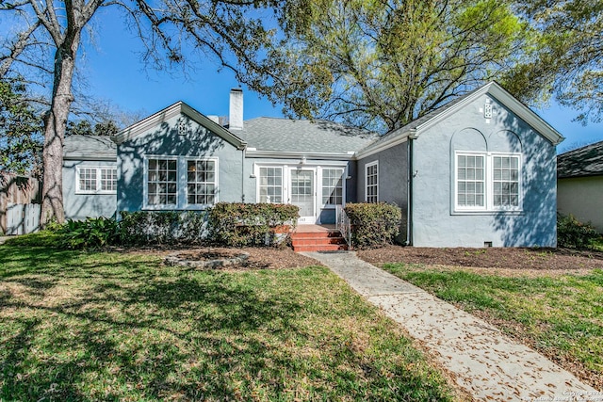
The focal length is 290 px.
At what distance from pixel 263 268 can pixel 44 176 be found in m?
8.97

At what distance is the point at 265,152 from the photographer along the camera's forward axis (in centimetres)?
1157

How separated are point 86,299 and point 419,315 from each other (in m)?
4.84

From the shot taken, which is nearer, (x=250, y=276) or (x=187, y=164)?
(x=250, y=276)

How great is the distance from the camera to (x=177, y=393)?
233cm

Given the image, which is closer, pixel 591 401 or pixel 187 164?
pixel 591 401

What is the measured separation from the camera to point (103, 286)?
4.96 metres

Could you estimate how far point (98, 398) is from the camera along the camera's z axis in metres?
2.27

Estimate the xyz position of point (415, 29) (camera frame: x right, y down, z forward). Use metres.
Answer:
(5.82, -8.73, 14.84)

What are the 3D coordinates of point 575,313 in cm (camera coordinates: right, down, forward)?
(392, 160, 417)

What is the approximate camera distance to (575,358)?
9.82 feet

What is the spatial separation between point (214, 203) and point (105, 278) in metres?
5.18

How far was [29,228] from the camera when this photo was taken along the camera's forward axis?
12.0 m

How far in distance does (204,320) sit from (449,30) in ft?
68.5

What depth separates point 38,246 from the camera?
8.62m

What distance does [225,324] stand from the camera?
11.7ft

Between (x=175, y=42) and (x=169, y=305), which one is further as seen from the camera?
(x=175, y=42)

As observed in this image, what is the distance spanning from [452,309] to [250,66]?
25.0 ft

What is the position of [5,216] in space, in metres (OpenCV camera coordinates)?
(-11.51, 0.59, 11.33)

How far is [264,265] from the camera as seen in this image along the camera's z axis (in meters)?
6.91

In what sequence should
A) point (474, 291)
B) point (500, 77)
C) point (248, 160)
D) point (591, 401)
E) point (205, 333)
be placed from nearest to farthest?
1. point (591, 401)
2. point (205, 333)
3. point (474, 291)
4. point (248, 160)
5. point (500, 77)

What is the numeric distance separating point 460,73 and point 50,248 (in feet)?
73.4

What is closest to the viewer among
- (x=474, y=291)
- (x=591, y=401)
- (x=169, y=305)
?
(x=591, y=401)
